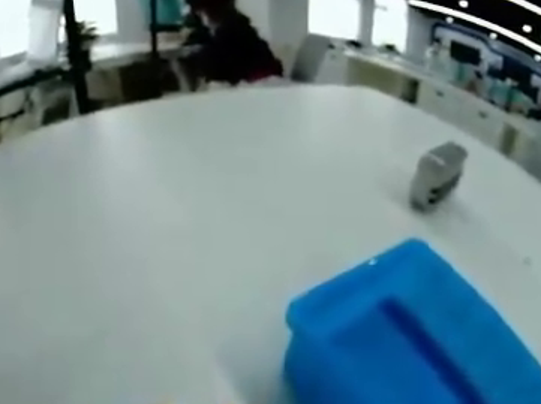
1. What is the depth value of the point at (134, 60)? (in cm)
159.4 cm
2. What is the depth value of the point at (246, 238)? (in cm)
26.4 cm
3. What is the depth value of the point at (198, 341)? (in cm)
17.5 cm
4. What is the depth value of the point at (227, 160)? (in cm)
38.6 cm
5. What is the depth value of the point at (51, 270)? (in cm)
20.1 cm
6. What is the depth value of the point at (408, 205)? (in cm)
35.7 cm
